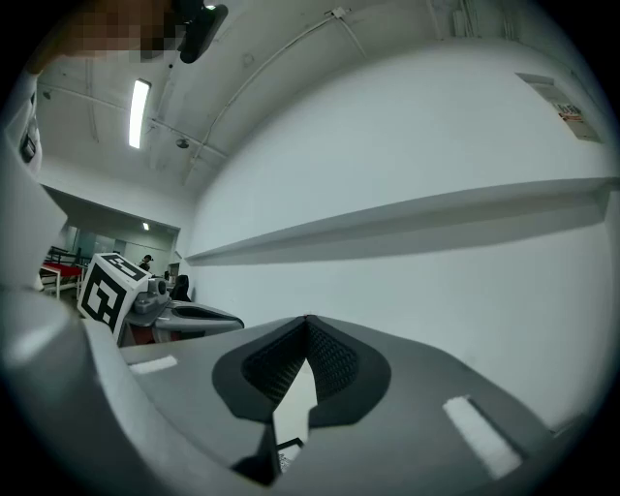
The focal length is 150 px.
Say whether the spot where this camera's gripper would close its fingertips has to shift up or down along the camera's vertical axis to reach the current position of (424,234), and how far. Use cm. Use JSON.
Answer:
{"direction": "up", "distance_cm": 9.9}

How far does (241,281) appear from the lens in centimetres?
112.2

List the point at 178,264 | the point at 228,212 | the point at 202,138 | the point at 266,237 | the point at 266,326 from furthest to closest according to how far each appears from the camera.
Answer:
the point at 178,264 > the point at 202,138 > the point at 228,212 > the point at 266,237 > the point at 266,326

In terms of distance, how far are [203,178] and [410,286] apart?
346.5 cm

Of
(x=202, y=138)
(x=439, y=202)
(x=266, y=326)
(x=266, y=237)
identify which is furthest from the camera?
(x=202, y=138)

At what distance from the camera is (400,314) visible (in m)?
0.476

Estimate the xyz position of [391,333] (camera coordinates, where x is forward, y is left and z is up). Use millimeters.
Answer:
(477, -313, -337)

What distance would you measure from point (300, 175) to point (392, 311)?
76.8cm

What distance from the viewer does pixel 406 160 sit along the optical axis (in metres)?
0.426

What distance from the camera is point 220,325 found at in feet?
0.449

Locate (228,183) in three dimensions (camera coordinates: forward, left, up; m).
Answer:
(1.463, 0.941, 0.719)

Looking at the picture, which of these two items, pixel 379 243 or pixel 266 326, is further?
pixel 379 243

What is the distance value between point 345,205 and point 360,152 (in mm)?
260

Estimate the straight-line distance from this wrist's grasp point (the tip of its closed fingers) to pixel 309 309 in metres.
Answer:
0.660

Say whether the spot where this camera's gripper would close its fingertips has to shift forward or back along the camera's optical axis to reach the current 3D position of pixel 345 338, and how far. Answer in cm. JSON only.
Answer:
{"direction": "back", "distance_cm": 3.7}

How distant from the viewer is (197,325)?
0.393 ft

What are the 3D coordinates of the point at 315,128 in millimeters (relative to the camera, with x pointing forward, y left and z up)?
(774, -27, 744)

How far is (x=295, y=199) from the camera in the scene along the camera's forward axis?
715 mm

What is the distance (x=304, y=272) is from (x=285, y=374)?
704 mm

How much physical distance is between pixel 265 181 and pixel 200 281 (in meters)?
1.843

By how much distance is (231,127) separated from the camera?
1.481m

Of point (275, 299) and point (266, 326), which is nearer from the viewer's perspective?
point (266, 326)

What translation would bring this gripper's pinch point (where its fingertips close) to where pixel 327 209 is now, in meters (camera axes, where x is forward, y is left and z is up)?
(0.481, -0.076, 0.205)

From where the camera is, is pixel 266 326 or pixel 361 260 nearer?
pixel 266 326

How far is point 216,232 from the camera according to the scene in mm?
1317

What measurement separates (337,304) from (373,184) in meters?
0.522

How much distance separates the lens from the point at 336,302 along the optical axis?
25.16 inches
